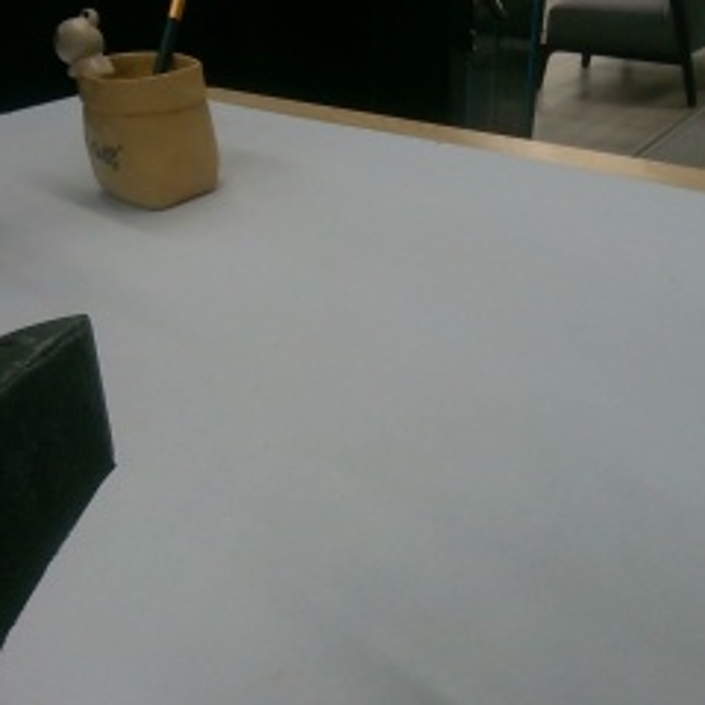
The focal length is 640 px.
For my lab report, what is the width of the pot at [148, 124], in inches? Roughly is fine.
3 in
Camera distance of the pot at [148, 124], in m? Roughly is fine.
0.36 m
